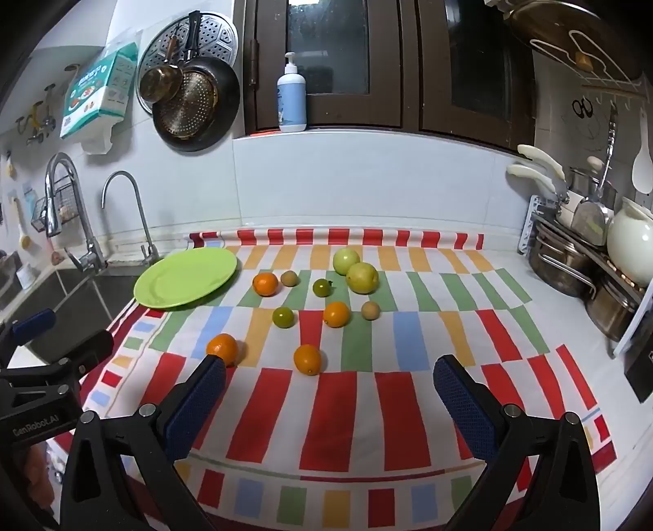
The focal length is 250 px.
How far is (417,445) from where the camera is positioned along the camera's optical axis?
0.192m

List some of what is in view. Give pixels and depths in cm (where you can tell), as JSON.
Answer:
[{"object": "white teapot", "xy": [631, 245]}, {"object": "green plate", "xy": [186, 278], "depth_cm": 43.8}, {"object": "soap bottle", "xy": [292, 96], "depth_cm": 40.7}]

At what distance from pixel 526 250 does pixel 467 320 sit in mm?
387

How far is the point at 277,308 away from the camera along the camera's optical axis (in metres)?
0.339

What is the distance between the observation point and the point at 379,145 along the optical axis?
455mm

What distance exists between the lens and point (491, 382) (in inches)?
9.48

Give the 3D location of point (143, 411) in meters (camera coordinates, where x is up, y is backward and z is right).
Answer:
(-0.043, -0.058, -0.062)

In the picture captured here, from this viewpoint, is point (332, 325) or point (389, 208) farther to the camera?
point (389, 208)

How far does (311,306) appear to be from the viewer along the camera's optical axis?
376 mm

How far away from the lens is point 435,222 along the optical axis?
0.538 metres

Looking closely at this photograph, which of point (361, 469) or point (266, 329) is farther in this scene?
point (266, 329)

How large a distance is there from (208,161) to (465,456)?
669 millimetres

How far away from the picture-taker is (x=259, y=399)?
24.1 centimetres

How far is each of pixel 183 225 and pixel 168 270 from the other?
0.160m

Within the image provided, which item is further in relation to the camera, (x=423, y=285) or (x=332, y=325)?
(x=423, y=285)

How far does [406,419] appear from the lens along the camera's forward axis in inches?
8.56

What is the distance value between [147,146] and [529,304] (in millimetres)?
897

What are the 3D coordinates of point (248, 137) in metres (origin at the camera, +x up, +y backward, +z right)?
(0.303, -0.451, -0.172)
